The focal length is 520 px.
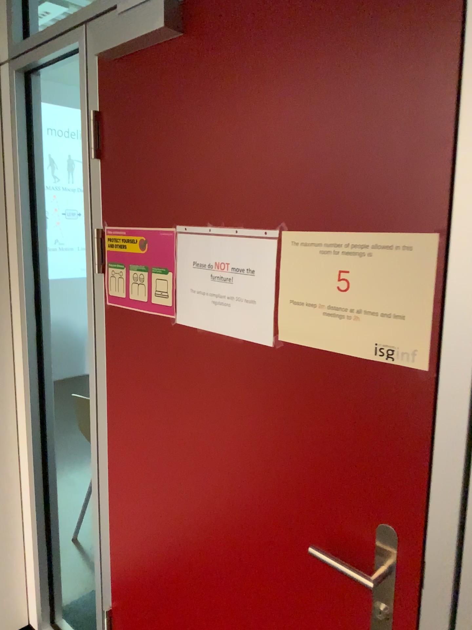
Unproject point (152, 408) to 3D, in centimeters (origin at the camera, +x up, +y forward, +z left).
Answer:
(-25, 133, 21)

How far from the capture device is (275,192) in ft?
3.24

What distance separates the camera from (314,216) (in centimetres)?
93

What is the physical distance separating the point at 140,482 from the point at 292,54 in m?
1.09

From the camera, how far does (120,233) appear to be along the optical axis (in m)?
1.34

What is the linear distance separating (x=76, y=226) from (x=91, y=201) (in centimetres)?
52

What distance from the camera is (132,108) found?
4.15 ft

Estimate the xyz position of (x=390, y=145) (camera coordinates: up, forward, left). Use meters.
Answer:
(0.25, 0.81, -0.24)

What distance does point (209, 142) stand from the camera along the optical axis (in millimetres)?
1097

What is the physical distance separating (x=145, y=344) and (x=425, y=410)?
73cm

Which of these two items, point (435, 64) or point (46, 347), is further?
point (46, 347)

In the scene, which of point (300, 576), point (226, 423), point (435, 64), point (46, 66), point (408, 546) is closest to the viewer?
point (435, 64)

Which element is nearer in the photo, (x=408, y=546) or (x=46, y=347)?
(x=408, y=546)

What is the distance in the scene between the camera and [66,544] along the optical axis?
2.19 m

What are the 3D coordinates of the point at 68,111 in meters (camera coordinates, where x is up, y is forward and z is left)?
(0.69, 1.83, 0.58)

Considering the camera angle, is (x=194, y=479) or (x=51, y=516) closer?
(x=194, y=479)

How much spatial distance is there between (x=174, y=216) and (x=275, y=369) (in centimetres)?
43

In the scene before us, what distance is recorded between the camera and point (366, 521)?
916 mm

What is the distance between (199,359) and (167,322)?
0.13 meters

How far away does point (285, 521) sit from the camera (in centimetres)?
105

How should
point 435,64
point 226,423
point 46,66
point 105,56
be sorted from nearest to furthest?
point 435,64 → point 226,423 → point 105,56 → point 46,66

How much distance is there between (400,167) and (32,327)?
1477 mm

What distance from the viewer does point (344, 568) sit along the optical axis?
94 cm
